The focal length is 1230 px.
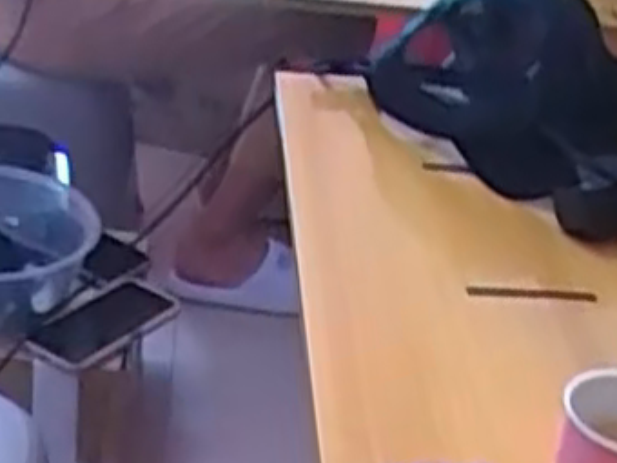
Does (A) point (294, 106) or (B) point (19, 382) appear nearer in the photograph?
(A) point (294, 106)

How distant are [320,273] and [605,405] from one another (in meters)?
0.212

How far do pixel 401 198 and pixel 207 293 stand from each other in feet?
2.561

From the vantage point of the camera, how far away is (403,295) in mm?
774

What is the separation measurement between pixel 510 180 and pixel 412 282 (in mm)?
236

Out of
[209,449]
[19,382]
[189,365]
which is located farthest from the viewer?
[189,365]

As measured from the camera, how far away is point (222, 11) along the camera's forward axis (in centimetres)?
148.9

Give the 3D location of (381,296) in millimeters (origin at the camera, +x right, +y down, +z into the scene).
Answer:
(45, 41, 762)

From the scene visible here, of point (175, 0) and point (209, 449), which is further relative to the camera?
point (175, 0)

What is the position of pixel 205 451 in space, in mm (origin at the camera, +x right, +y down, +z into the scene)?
(-109, 232, 1292)

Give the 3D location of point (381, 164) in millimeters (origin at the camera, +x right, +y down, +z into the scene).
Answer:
(55, -50, 923)

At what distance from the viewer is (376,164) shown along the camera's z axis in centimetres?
91.6

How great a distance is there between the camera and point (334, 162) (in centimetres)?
93.0

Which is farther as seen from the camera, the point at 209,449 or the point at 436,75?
the point at 209,449

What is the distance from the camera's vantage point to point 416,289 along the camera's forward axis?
78.3 centimetres

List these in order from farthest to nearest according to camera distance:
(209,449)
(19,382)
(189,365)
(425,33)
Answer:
(189,365) > (209,449) > (19,382) > (425,33)

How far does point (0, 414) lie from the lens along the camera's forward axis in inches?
36.55

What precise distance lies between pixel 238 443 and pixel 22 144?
530mm

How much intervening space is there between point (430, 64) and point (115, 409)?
0.473m

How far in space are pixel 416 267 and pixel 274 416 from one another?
0.552 metres

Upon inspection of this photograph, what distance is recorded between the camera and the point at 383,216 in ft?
2.797

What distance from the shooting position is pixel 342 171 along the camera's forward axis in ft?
2.988

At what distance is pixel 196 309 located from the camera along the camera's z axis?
1.589 meters
